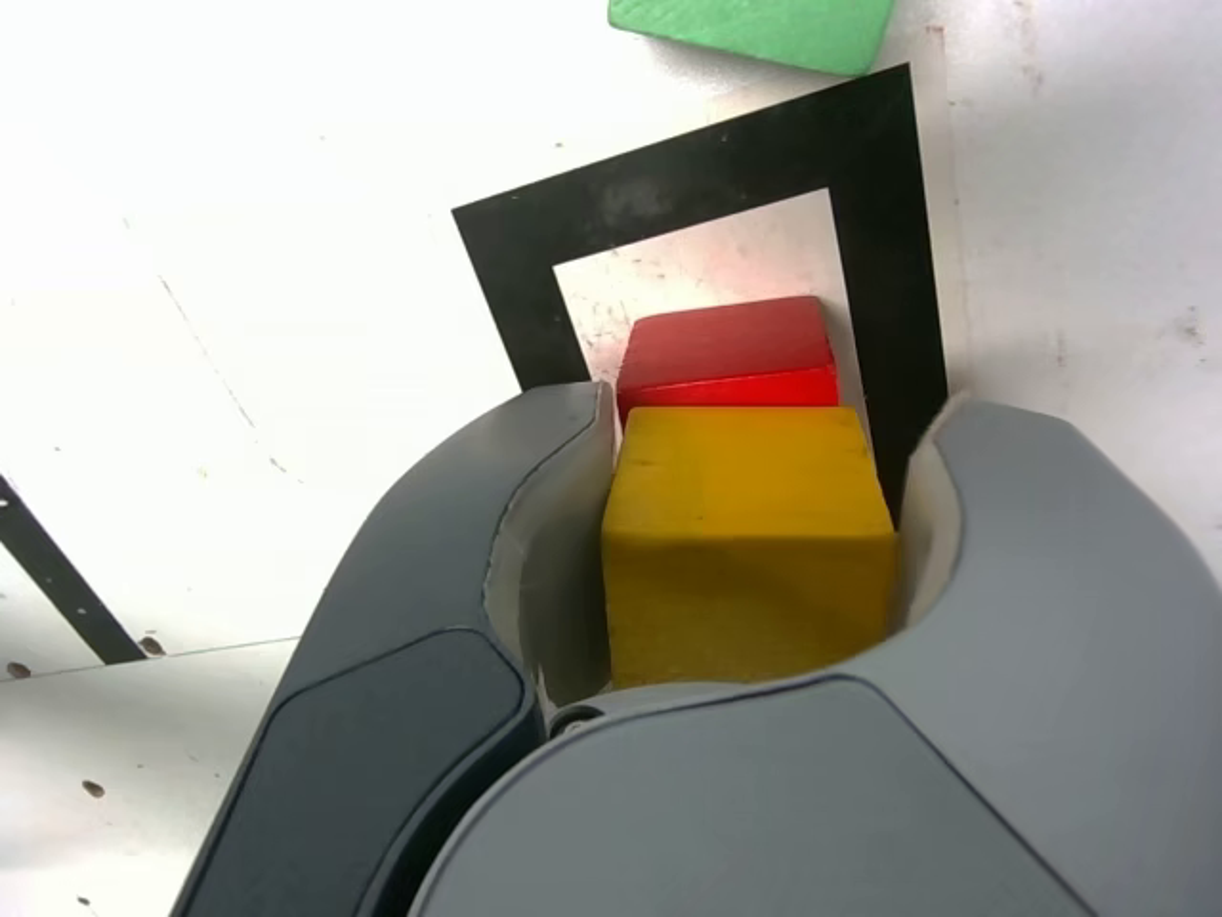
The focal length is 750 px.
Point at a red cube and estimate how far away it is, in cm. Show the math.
Position in the image: (749, 354)
Edge pixels: (622, 367), (829, 350)
Apparent span = √((829 - 622)² + (367 - 350)²) = 208 px
Actual span ≈ 3.9 cm
Depth = focal length · actual span / apparent span = 750 · 3.9 / 208 = 14.1 cm
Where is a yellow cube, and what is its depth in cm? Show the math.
Position in the image: (749, 535)
Edge pixels: (601, 549), (891, 532)
Apparent span = √((891 - 601)² + (549 - 532)²) = 290 px
Actual span ≈ 4.0 cm
Depth = focal length · actual span / apparent span = 750 · 4.0 / 290 = 10.3 cm
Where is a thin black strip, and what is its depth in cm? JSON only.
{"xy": [31, 545], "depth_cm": 23.9}
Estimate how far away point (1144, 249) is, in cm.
14.9
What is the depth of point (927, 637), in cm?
6.4
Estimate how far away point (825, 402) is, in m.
0.133
